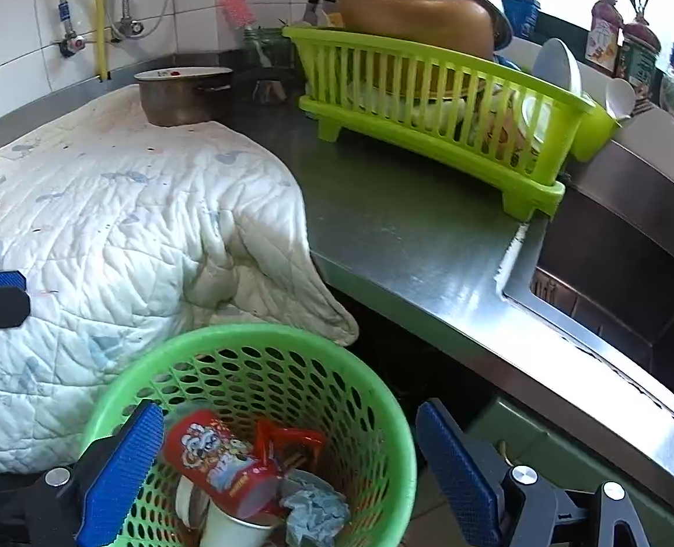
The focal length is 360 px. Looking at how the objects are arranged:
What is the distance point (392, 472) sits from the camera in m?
0.249

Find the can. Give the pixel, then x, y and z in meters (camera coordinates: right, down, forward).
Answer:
(219, 464), at (-0.105, 0.175, 0.284)

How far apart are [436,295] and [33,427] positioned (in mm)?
401

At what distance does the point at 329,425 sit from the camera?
14.69 inches

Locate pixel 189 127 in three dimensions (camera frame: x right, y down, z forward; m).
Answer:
(-0.245, -0.260, 0.549)

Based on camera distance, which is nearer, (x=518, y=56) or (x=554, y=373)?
(x=554, y=373)

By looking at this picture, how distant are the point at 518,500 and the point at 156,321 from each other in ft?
1.185

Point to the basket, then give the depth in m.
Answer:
(229, 337), 0.324 m

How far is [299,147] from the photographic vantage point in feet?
1.656

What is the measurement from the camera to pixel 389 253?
0.336 metres

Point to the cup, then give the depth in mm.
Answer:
[229,543], 261 mm

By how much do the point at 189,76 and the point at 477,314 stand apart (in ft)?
1.791

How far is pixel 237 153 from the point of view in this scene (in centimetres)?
45.5

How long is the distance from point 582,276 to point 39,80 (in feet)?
3.683

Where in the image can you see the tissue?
(315, 514)

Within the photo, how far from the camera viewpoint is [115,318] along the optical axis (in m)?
0.288

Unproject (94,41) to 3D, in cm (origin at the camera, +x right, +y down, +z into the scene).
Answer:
(-47.4, -50.9, 50.6)

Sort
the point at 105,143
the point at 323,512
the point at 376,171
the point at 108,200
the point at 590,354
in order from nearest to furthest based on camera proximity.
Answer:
the point at 590,354, the point at 323,512, the point at 108,200, the point at 376,171, the point at 105,143

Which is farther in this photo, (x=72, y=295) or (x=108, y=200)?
(x=108, y=200)

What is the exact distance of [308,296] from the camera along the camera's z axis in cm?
36.5

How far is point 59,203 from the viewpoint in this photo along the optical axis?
357 millimetres
